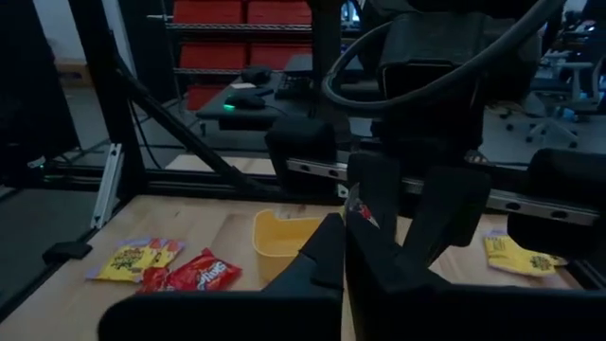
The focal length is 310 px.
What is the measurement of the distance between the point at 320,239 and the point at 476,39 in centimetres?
12.3

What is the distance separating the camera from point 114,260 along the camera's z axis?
0.434 m

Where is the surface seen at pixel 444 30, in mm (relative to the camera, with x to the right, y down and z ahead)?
(67, -68, 147)

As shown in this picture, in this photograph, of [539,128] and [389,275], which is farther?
[539,128]

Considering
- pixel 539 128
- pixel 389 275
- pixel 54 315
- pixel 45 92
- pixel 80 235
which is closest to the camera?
pixel 389 275

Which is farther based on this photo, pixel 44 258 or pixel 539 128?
pixel 539 128

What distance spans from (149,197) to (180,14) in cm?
223.8

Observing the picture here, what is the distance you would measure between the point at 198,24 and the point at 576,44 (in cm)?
370.0

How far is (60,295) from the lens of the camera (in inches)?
15.38

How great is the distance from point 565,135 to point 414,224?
4057mm

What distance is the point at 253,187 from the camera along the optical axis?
0.583 metres

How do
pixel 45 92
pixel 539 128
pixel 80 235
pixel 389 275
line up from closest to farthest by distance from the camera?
pixel 389 275 < pixel 80 235 < pixel 45 92 < pixel 539 128

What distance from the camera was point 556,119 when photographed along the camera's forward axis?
3.414 meters

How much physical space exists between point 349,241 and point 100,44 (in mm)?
555

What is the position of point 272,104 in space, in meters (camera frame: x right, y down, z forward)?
(-0.099, -0.204, 0.935)

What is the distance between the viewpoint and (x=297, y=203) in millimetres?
582

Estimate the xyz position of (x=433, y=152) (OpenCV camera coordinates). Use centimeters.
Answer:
(7.2, -1.1, 17.2)

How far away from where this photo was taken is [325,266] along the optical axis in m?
0.067

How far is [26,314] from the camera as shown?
36.5 cm

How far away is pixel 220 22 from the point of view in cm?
232.0

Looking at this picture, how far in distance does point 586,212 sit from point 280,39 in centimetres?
246.2

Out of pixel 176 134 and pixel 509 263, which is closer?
pixel 509 263

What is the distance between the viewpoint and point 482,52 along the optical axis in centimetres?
12.8
